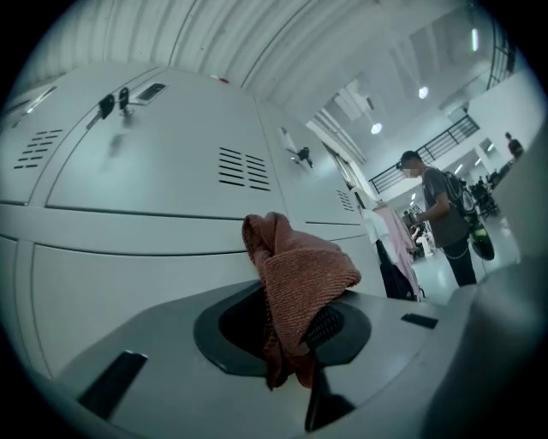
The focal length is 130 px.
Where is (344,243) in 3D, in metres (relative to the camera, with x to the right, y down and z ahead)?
(0.136, 0.048, 0.233)

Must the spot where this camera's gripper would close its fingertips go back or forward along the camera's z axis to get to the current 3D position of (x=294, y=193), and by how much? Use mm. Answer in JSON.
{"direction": "forward", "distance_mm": 92}

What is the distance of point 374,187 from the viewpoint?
501.2cm

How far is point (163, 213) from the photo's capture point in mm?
86

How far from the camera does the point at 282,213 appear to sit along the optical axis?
164mm

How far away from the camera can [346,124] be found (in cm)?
373.1

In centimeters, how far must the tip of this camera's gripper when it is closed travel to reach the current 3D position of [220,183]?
11.5

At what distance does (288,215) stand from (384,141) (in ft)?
22.237

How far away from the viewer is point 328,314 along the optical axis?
6.2 cm

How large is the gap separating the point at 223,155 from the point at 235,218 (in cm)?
8.7

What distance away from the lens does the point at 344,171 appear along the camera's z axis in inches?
171.95

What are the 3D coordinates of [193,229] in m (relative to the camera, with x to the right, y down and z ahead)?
(-0.067, 0.009, 0.096)

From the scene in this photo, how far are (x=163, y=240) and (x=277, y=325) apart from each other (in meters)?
0.103

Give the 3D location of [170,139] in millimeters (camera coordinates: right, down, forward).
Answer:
(-120, -92, 111)

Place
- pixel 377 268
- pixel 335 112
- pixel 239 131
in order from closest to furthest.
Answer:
pixel 239 131, pixel 377 268, pixel 335 112

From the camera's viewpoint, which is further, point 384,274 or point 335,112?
point 335,112

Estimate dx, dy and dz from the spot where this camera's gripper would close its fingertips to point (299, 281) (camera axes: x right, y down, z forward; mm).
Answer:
(7, -14, -35)

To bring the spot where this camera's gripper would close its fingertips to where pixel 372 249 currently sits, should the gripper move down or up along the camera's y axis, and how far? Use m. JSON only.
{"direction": "down", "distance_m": 0.038}

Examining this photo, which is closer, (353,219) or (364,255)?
(364,255)

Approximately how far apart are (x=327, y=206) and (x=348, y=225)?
0.079 meters

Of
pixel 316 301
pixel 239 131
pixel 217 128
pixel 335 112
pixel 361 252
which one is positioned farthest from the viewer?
pixel 335 112

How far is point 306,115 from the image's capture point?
1091 mm

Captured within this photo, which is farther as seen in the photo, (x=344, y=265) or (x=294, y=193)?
(x=294, y=193)

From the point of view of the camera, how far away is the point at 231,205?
12.7cm

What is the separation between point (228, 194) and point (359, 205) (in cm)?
121.1

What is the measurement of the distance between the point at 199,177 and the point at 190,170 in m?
0.013

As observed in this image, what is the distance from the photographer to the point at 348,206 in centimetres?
33.4
